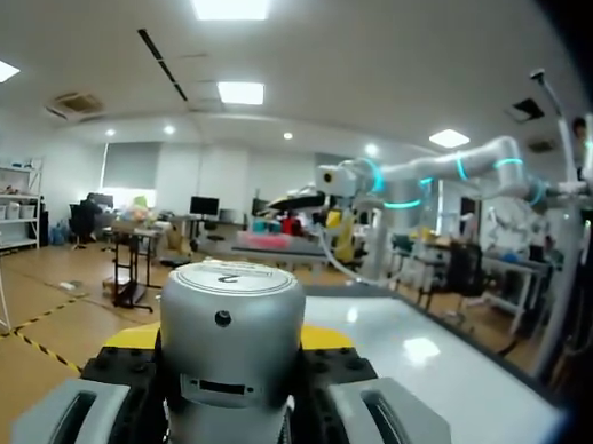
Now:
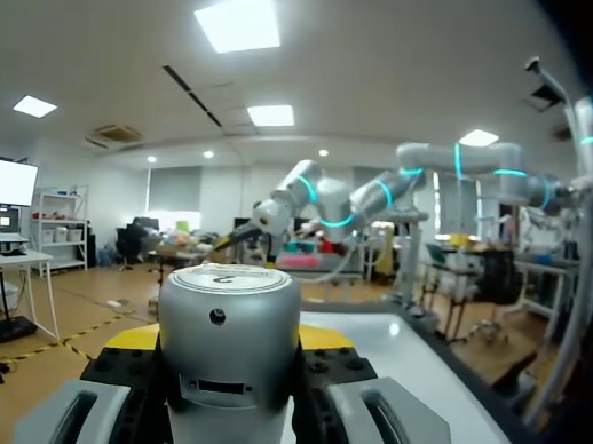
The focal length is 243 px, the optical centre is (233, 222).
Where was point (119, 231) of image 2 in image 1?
[73, 208]
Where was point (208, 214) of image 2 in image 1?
[164, 192]
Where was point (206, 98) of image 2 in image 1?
[176, 69]
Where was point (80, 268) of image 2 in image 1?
[32, 247]
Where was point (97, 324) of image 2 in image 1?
[50, 309]
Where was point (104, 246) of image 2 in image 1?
[57, 224]
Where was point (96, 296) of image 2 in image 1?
[48, 278]
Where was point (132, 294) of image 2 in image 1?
[85, 275]
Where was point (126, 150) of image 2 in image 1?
[85, 121]
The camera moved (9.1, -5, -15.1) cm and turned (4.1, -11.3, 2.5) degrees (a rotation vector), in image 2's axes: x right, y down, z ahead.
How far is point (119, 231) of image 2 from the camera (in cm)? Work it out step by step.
In image 1: (73, 208)
Lens distortion: too large to triangulate
Depth by eye ≈ 491.5 cm
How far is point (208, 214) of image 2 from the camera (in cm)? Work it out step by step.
In image 1: (164, 192)
Lens distortion: small
Corrected for the turn = (164, 192) rotated by (-4.1, 11.3, -2.5) degrees = (213, 212)
Disparity in x = 213 - 208 = 5 px, too small to triangulate
Depth by eye ≈ 513.6 cm
